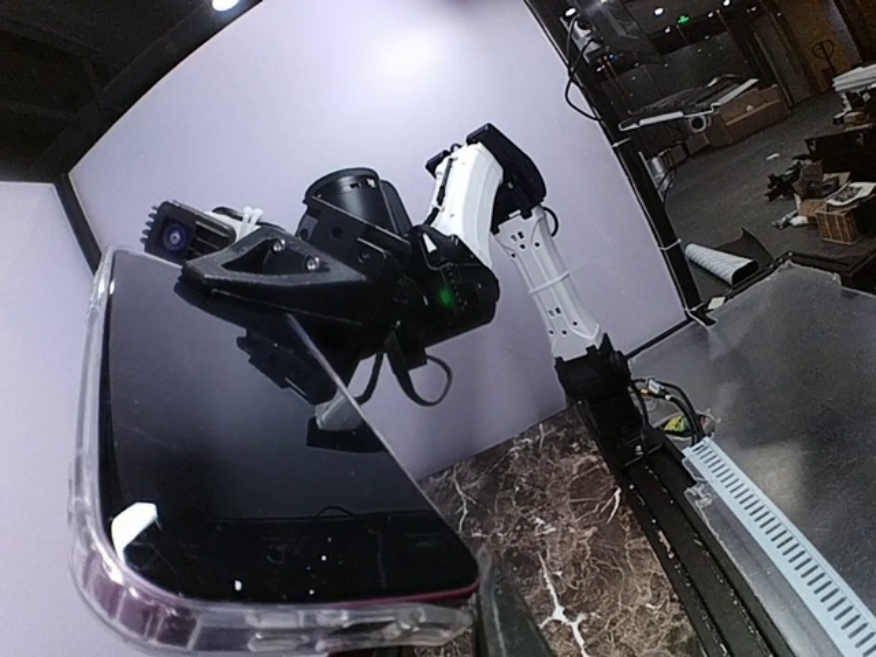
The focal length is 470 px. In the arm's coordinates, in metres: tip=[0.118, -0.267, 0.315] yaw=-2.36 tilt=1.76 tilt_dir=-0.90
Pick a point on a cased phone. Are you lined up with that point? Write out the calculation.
Cased phone: pixel (234, 452)
Going straight down, the gripper lands at: (438, 578)
Error right in the image: about -0.014 m
Error up in the image: about -0.010 m, after correcting for the viewing angle (in raw pixels, the point is above the landing spot)
Image right, in the arm's axes = (cos(yaw), sin(yaw)) = (cos(-2.36), sin(-2.36)) = (-0.710, -0.704)
Image up, in the arm's axes = (-sin(yaw), cos(yaw)) = (0.704, -0.710)
Move = error right * image right + error up * image up = -0.014 * (-0.710, -0.704) + (-0.010) * (0.704, -0.710) = (0.003, 0.017) m
Target = tip + move = (0.118, -0.267) + (0.003, 0.017) = (0.121, -0.250) m
Length of the move = sqrt(0.003^2 + 0.017^2) = 0.017 m
Lined up (within 0.02 m)? 0.017 < 0.02, so yes
